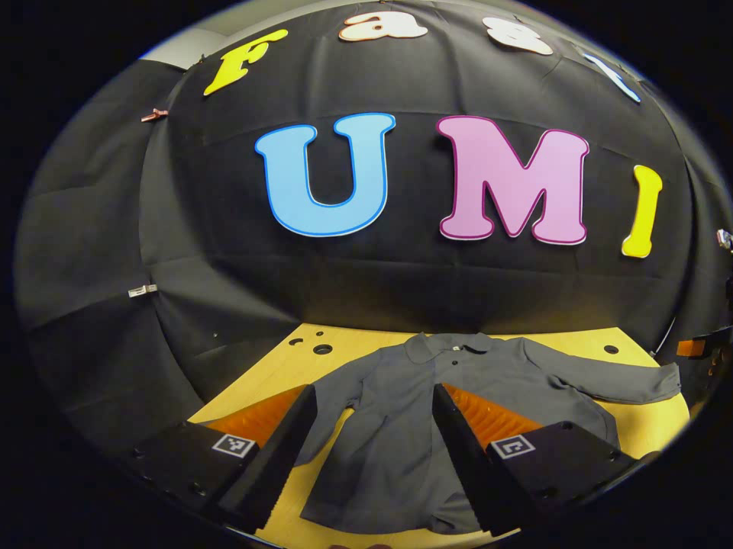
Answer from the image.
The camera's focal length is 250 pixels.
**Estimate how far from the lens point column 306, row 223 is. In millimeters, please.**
551 mm, roughly.

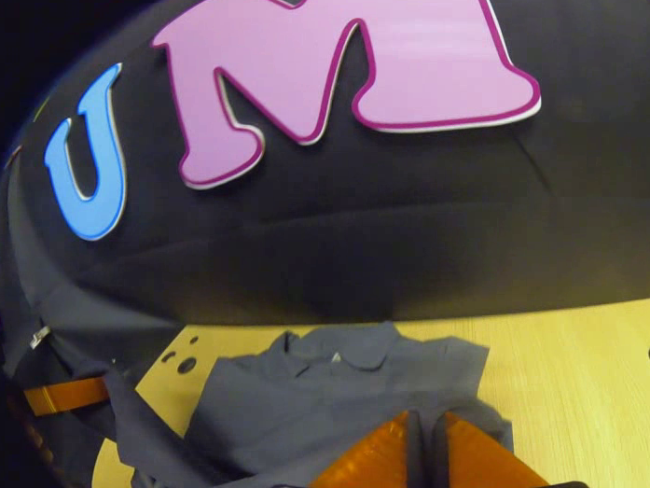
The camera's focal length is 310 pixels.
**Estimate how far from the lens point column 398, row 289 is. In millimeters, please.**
368 mm, roughly.

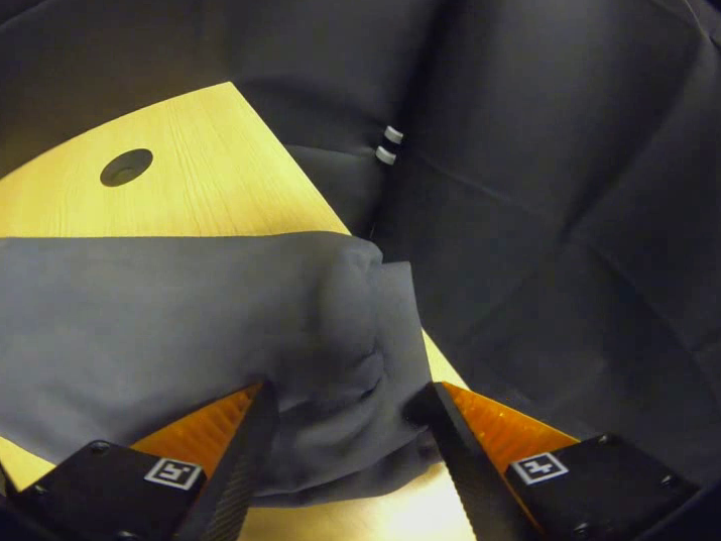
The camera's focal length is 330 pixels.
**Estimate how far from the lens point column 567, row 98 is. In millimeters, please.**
222 mm, roughly.

